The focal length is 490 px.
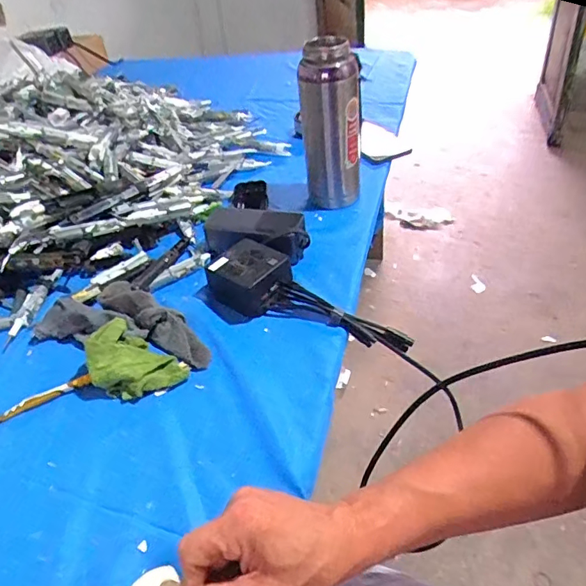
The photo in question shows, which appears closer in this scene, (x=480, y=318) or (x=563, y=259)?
(x=480, y=318)

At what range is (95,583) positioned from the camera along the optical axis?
369 mm

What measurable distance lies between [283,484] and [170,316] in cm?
23.8

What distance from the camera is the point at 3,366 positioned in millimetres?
554

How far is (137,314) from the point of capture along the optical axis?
0.545 meters

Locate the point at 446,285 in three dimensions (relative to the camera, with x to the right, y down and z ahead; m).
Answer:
(0.456, -0.022, 1.464)

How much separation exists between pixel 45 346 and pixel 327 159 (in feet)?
1.429

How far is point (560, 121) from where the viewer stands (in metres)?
1.954

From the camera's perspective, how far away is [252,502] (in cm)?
31.9

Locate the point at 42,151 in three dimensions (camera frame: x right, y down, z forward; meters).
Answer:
(-0.370, -0.208, 0.727)

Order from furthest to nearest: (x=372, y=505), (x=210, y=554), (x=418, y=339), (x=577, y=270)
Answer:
(x=577, y=270)
(x=418, y=339)
(x=372, y=505)
(x=210, y=554)

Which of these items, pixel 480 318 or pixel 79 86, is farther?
pixel 480 318

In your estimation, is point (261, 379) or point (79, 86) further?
point (79, 86)

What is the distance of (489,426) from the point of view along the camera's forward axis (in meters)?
0.371

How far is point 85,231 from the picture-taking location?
2.153ft

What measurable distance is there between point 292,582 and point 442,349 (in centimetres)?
104.1

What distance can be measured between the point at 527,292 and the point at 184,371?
1.204 metres

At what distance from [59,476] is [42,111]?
63.9 centimetres

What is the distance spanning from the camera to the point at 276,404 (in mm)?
481

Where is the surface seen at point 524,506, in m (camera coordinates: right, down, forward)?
(0.162, 0.150, 0.345)

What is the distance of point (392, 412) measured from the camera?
1.170 metres

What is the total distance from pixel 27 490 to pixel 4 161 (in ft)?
1.611

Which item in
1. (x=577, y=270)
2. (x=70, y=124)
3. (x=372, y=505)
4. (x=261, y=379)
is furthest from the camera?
(x=577, y=270)
